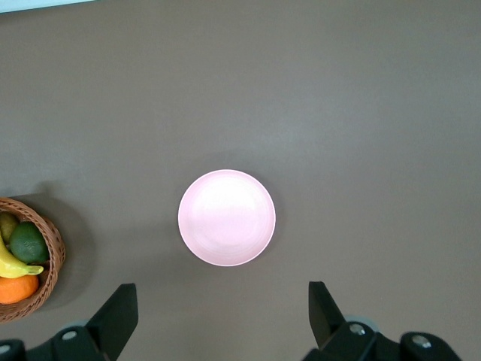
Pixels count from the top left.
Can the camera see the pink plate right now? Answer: yes
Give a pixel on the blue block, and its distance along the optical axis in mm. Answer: not visible
